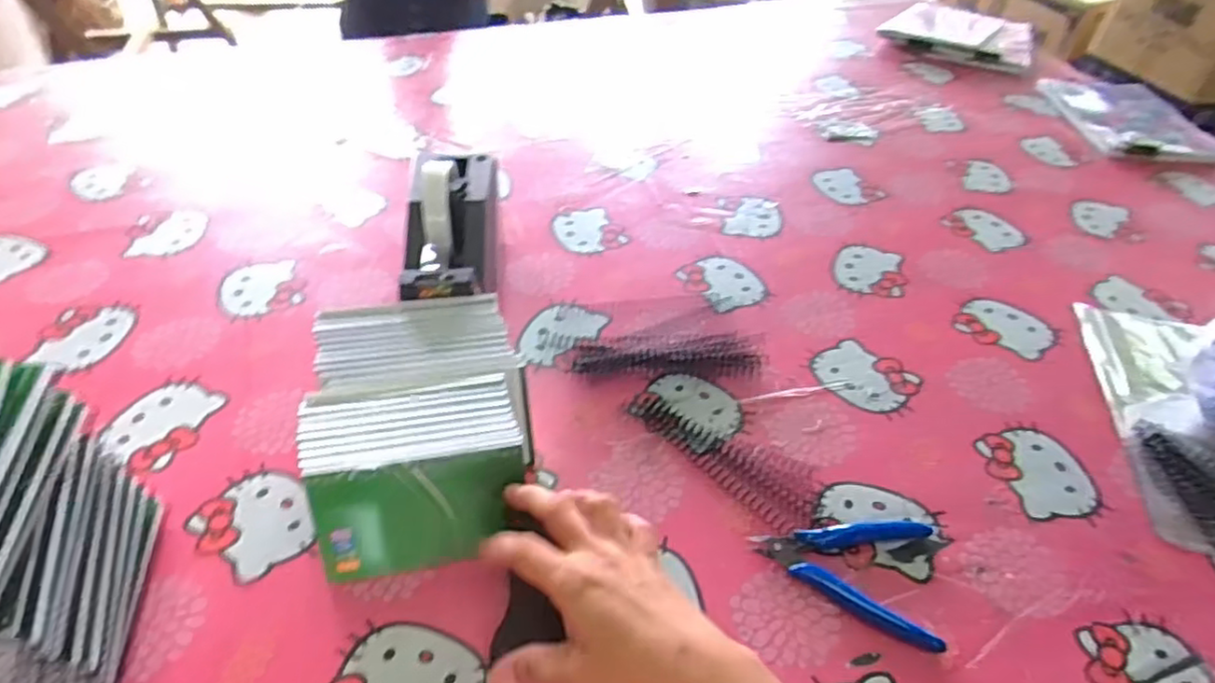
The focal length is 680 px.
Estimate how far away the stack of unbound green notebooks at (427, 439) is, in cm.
46.8
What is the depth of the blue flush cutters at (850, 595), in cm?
44.8
